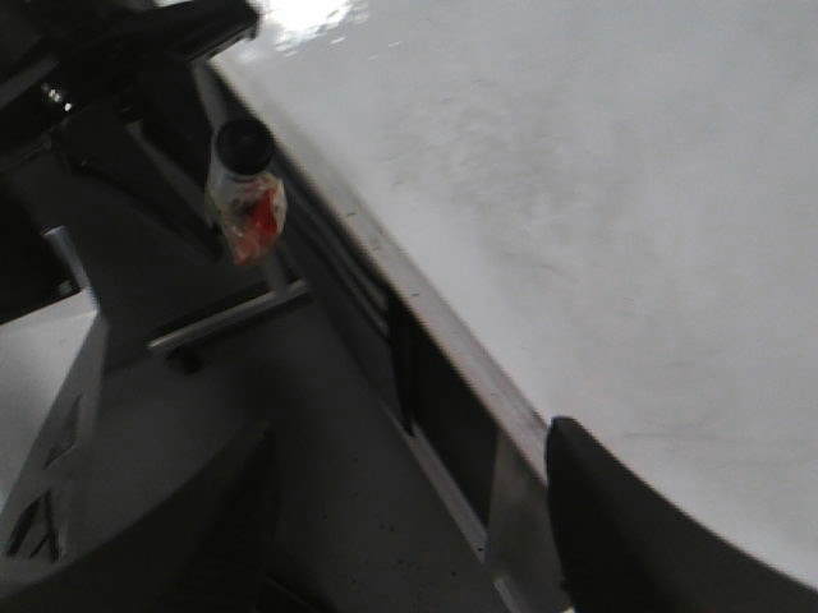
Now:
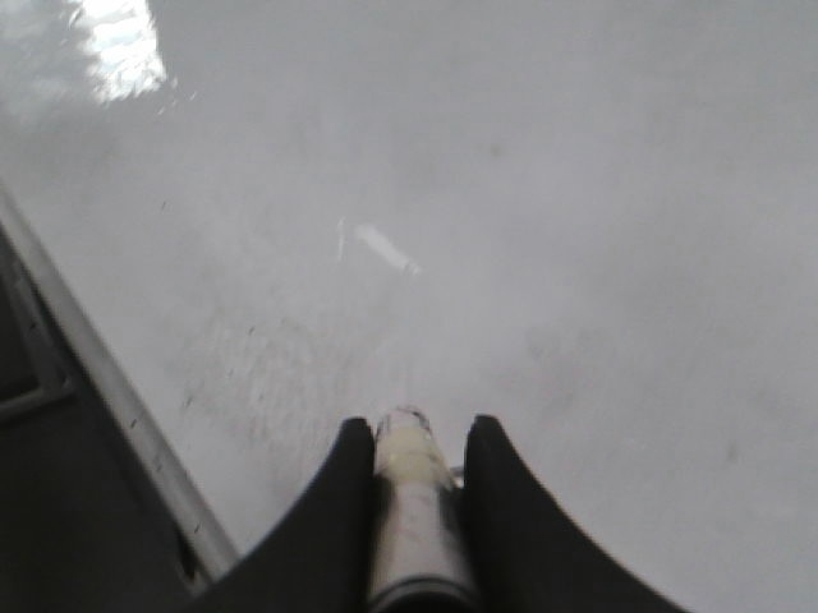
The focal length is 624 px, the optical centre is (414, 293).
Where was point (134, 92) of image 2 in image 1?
out of view
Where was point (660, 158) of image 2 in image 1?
out of view
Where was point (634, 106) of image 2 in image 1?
out of view
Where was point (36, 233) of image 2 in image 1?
[253, 76]
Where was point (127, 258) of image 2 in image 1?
[329, 73]
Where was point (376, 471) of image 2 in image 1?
on the gripper
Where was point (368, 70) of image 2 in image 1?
out of view
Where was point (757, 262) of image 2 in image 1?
out of view
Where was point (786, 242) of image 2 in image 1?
out of view
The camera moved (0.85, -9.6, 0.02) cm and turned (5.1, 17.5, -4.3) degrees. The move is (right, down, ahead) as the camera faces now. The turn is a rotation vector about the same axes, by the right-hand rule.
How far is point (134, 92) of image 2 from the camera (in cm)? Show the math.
Same point in image 1: out of view, so can't triangulate
Depth ~ 42.3 cm
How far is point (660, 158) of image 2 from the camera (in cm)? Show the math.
Same point in image 1: out of view, so can't triangulate
Depth ~ 25.9 cm
